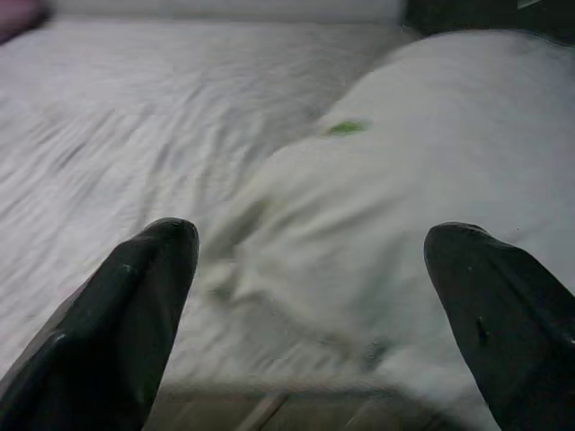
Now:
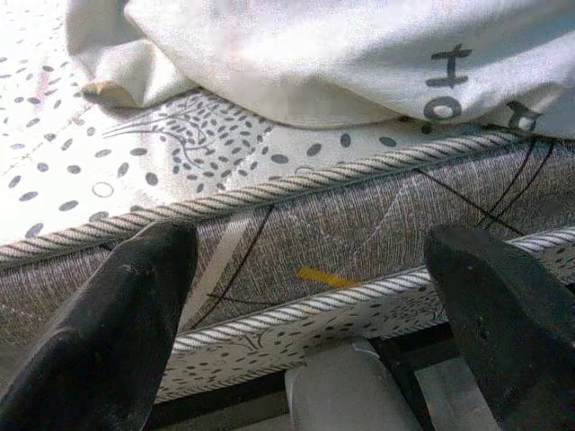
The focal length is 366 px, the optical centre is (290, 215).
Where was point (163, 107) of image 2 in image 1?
[242, 307]
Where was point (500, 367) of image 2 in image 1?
on the gripper
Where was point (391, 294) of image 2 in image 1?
out of view
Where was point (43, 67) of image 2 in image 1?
hidden
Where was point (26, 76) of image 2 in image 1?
hidden
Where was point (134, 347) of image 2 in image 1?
on the gripper
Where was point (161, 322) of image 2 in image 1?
on the gripper
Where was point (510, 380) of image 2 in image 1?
on the gripper
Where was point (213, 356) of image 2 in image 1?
out of view
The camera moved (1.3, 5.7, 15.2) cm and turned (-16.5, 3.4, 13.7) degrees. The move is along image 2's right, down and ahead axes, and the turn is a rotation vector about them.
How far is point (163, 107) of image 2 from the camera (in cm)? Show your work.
In image 1: (242, 307)
Lens distortion: small
Corrected for the turn = (242, 307) rotated by (16.5, -3.4, -13.7) degrees = (232, 212)
Disparity in y = 212 - 107 = 105 px
Pixels from centre = 212 - 215 = -3 px
Depth = (focal length * move down - pixels from centre * move ahead) / disparity = (366 * 5.7 - (-3) * 15.2) / 105 = (2086.2 - (-45.6)) / 105 = 2131.8 / 105 = 20.3 cm
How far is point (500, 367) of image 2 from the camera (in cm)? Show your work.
In image 1: it moves with the camera, so can't triangulate
Depth by eye ≈ 6.9 cm
